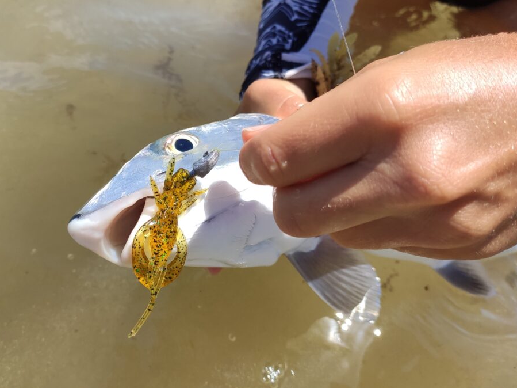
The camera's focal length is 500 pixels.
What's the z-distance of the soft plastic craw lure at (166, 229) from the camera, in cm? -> Its depth is about 19.7 cm.
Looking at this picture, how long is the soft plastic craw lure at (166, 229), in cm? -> Best guess, 8.0 cm.
